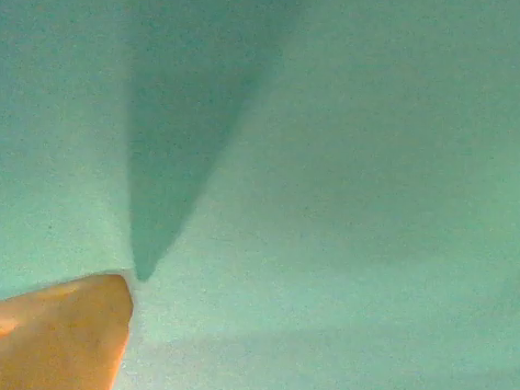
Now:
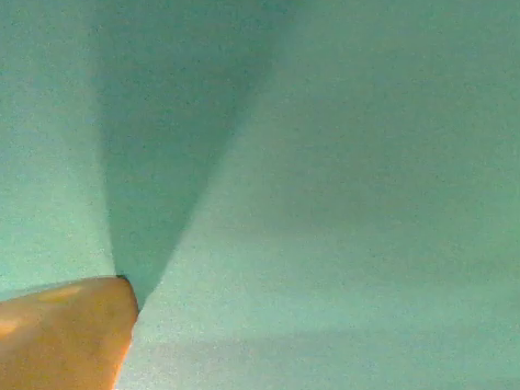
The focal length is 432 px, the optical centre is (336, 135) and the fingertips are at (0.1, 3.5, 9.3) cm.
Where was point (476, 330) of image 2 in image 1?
[472, 327]
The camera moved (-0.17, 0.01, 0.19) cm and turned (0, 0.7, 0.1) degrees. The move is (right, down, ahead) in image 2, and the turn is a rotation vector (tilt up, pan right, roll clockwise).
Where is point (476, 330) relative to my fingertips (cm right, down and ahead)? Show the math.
In image 1: (472, 327)
Lens distortion: small
Corrected for the turn = (472, 327) rotated by (0, -0.7, -0.1) degrees = (467, 326)
Disparity in x = 467 - 476 = -9 px, too small to triangulate
Estimated depth ~ 9.8 cm
Right of the camera = (x - centre x) * depth / focal length = (476 - 336) * 9.8 / 432 = 3.2 cm
Down from the camera = (y - centre y) * depth / focal length = (330 - 135) * 9.8 / 432 = 4.4 cm
From the fingertips = (right, down, depth) - fingertips = (3.2, 4.4, 9.8) - (0.1, 3.5, 9.3) = (3.1, 0.9, 0.5) cm
Between the fingers? maybe
